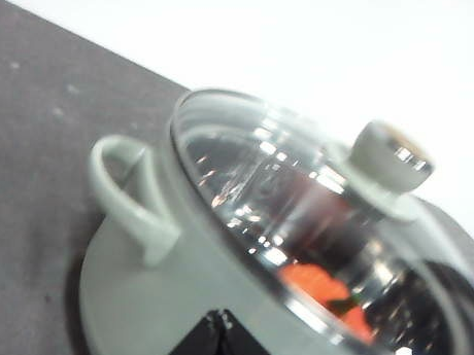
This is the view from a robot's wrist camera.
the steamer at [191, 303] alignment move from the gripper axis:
Left: 1.3 centimeters, then down: 3.5 centimeters.
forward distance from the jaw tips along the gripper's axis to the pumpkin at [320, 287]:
15.1 centimeters.
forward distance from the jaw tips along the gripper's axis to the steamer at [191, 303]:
7.6 centimeters.
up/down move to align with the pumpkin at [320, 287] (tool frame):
Down: 6.6 centimeters.
